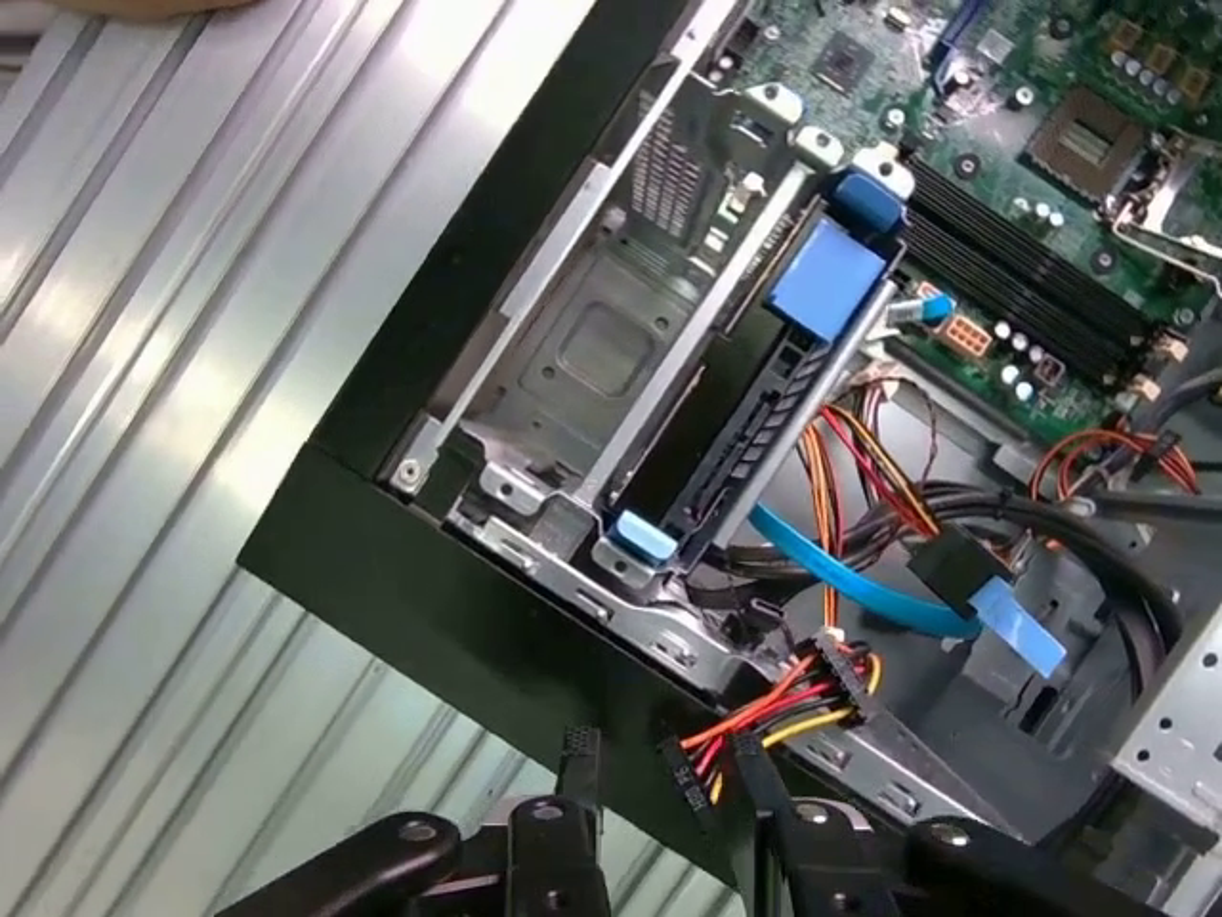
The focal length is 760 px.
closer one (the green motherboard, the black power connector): the black power connector
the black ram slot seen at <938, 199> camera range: 0.330 m
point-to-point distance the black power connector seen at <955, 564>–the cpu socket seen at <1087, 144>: 0.282 m
